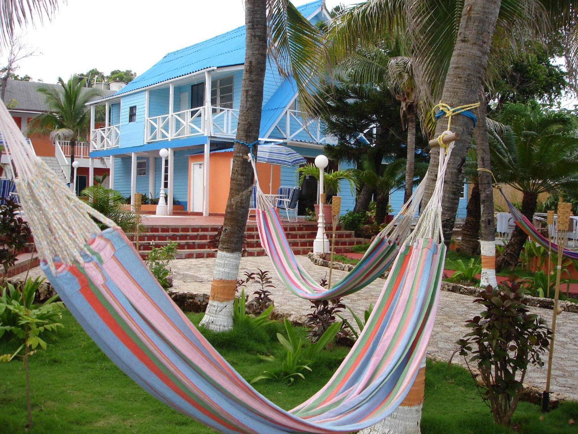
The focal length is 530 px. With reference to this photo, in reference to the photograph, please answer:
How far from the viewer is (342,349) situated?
4590 millimetres

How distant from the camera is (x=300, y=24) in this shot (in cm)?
596

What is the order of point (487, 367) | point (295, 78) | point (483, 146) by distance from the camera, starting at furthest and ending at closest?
point (483, 146) → point (295, 78) → point (487, 367)

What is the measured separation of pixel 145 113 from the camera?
16953 millimetres

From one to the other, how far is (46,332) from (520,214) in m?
6.08

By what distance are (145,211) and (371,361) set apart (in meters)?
15.5

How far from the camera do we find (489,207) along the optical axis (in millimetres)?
7172

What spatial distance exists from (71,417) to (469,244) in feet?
30.2

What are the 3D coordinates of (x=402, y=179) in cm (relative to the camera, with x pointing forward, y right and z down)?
(1261, 272, -90)

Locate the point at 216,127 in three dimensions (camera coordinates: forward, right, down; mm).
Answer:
(14812, -2026, -2505)

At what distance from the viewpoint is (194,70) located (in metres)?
14.8

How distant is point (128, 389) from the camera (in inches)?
142

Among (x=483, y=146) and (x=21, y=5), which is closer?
(x=21, y=5)

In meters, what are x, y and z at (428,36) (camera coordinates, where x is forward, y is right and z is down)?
(6.47, 1.71, -2.21)

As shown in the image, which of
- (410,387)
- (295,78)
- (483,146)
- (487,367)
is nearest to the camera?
(410,387)

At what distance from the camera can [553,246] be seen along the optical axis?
754cm

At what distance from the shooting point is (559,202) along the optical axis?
4836mm

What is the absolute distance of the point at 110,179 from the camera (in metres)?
19.3

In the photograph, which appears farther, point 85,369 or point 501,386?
point 85,369

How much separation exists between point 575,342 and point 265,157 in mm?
8442

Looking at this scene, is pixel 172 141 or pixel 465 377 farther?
pixel 172 141

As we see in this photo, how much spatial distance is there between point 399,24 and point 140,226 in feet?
14.8

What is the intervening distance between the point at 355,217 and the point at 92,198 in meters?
7.93
